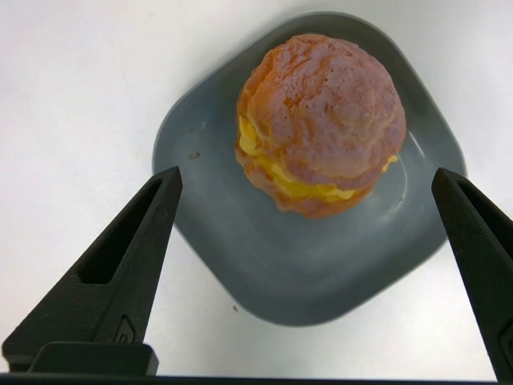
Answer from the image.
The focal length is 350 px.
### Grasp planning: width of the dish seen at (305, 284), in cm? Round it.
Approx. 15 centimeters

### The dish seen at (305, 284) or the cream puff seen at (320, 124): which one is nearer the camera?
The cream puff

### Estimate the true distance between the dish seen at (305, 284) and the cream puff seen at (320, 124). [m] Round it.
Approx. 0.10 meters

